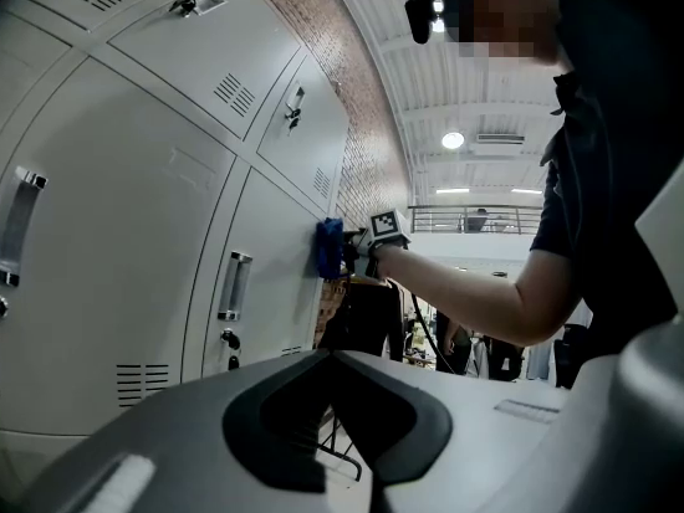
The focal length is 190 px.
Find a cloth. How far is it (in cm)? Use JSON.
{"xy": [328, 249], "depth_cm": 48.0}
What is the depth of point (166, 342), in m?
0.180
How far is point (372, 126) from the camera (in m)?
2.216
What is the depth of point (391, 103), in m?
3.125
